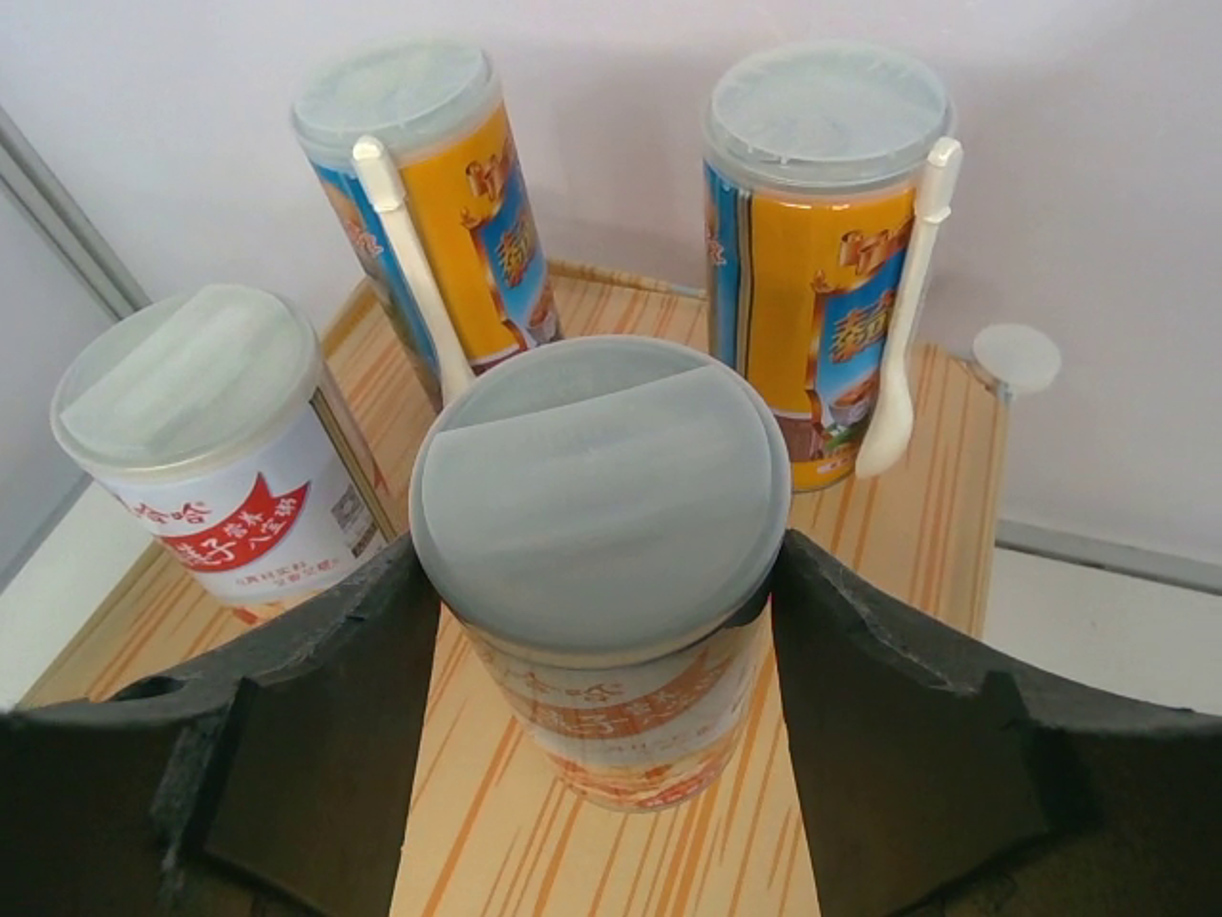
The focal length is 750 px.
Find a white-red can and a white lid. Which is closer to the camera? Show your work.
White-red can: pixel (205, 411), depth ~ 18.0 cm
White lid: pixel (600, 488), depth ~ 12.4 cm
Compare the depths: 12.4 < 18.0
Closer: white lid
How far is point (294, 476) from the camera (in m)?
0.20
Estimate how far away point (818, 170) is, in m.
0.18
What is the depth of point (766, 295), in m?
0.22
